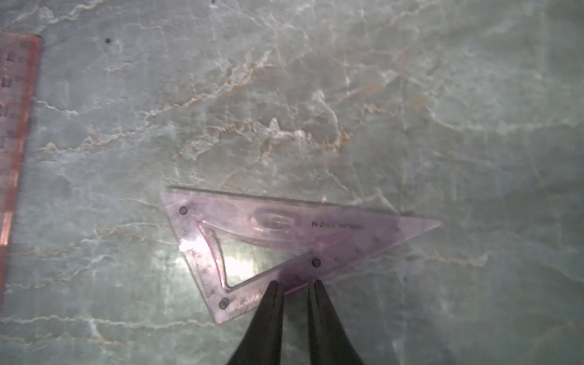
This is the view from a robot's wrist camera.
How much further along its pointing direction must the tool tip go to reach the level of the purple tinted triangle ruler at 343,234 (millimetres)?
Answer: 14 mm
Find the gripper displacement, left-right and up-down in the camera view, that aligns it with the purple tinted triangle ruler at 343,234. Use millimetres.
Answer: 24 mm right, 22 mm up
